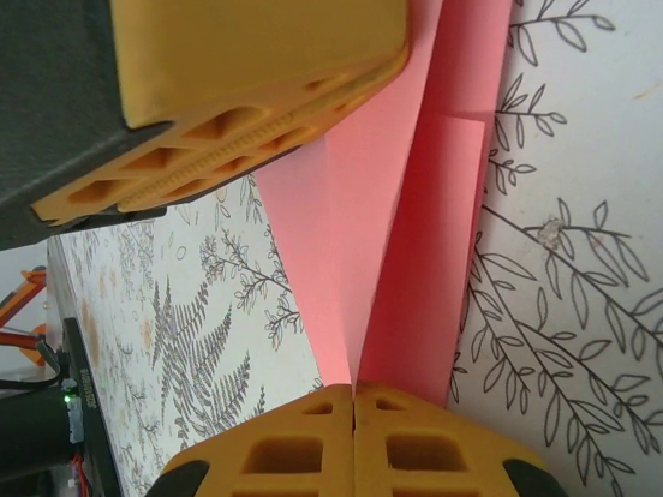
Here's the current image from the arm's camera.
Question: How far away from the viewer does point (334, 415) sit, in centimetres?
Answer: 7.7 centimetres

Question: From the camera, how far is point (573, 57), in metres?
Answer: 0.062 metres

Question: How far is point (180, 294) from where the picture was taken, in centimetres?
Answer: 20.3 centimetres

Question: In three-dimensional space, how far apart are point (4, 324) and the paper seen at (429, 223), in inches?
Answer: 29.0 inches

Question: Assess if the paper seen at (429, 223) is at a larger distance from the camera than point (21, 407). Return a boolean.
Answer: false

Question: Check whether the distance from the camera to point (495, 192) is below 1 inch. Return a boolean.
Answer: false

